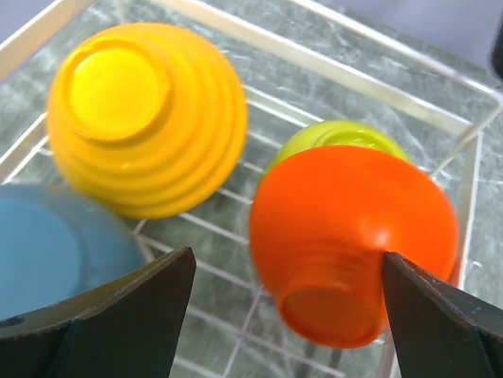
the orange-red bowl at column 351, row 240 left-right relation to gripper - right
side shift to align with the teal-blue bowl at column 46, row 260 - 0.100m to the left
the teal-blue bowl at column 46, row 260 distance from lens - 0.153m
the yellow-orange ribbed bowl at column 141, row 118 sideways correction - 0.076m to the left
